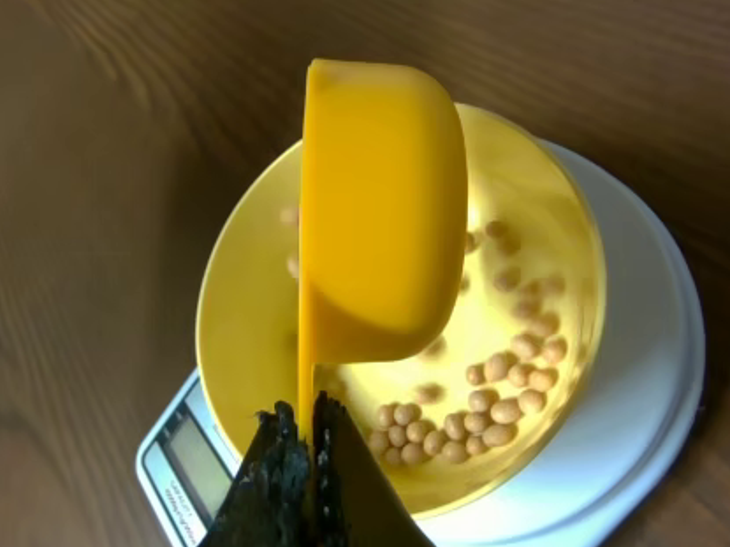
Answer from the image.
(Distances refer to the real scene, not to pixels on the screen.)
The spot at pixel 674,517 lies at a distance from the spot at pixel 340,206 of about 15.7 cm.
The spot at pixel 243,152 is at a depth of 32.4 cm.
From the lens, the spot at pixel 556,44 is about 26.2 cm away.
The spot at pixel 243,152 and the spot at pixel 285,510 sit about 28.1 cm from each other.
